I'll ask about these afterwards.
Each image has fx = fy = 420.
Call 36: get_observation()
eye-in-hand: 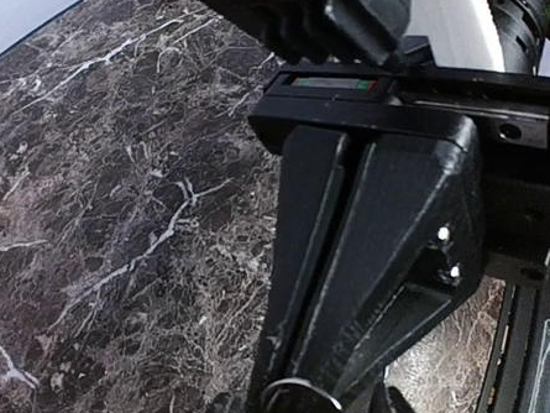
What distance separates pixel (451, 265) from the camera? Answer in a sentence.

Pixel (451, 265) sits 10.7 cm from the camera.

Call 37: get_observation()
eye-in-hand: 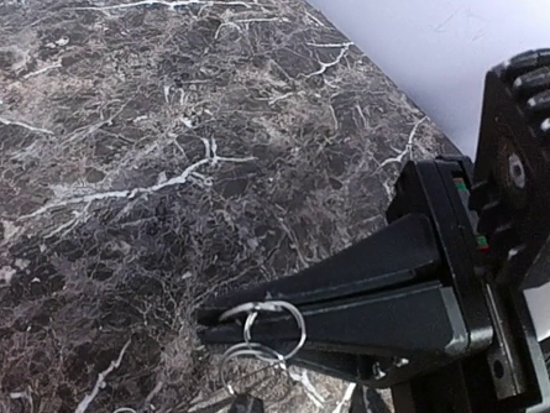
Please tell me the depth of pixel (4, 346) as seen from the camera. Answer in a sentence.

Relative to the camera, pixel (4, 346) sits at a depth of 22.8 cm.

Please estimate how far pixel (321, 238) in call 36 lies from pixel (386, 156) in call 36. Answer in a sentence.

Between pixel (321, 238) in call 36 and pixel (386, 156) in call 36, the distance is 2.5 cm.

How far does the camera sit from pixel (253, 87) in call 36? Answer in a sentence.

In camera coordinates, pixel (253, 87) in call 36 has a depth of 51.0 cm.

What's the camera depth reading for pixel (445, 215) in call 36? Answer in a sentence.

Pixel (445, 215) in call 36 lies at roughly 9.2 cm from the camera.

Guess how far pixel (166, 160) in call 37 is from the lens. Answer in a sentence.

The camera sees pixel (166, 160) in call 37 at a depth of 36.9 cm.

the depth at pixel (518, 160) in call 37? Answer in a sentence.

Pixel (518, 160) in call 37 sits 7.0 cm from the camera.

